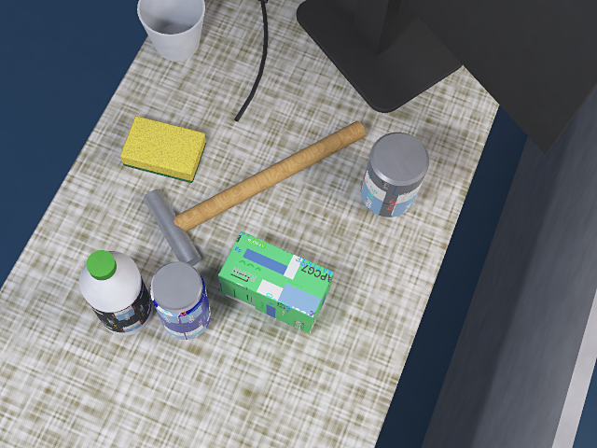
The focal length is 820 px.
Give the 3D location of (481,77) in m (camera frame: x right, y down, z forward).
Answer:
(0.231, -0.185, 1.027)

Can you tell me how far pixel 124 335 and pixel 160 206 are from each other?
6.73 inches

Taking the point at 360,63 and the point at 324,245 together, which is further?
the point at 360,63

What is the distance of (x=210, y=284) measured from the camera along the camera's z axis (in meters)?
1.052

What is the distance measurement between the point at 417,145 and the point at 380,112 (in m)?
0.155

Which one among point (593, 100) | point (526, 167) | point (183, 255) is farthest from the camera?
point (526, 167)

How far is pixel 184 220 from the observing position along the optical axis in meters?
1.056

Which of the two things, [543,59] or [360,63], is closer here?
[543,59]

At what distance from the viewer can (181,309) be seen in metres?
0.904

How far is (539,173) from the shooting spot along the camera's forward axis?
66.52 inches

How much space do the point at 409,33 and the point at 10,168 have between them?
4.006ft

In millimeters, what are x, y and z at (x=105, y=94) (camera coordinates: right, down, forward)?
(-501, -336, 2123)

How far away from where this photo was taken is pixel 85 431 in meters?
0.977

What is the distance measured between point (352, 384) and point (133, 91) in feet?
1.668

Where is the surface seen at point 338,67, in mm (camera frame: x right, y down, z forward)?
(57, -225, 1175)

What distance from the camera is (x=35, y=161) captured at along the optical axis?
6.704 ft

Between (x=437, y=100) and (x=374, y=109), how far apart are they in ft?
0.310

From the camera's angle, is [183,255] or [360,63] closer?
[183,255]

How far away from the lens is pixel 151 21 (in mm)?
1157

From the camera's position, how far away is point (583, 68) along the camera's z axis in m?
0.856

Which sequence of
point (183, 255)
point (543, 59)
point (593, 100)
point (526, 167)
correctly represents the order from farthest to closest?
point (526, 167) > point (593, 100) > point (183, 255) > point (543, 59)

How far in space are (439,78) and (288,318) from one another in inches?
16.60

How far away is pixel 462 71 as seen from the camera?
3.900 feet
